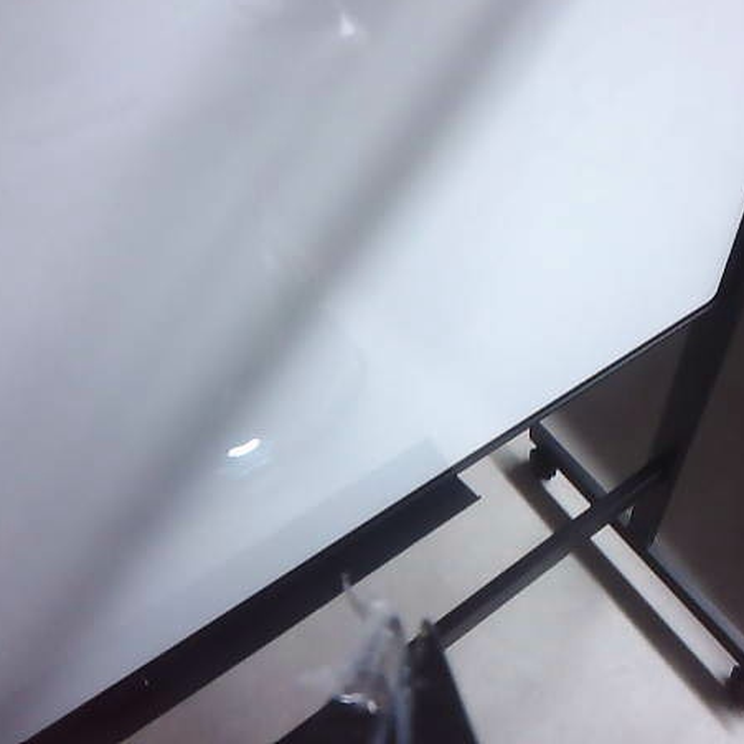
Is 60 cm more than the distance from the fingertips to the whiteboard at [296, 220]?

yes

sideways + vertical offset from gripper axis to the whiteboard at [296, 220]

left: 7.8 cm and down: 3.7 cm

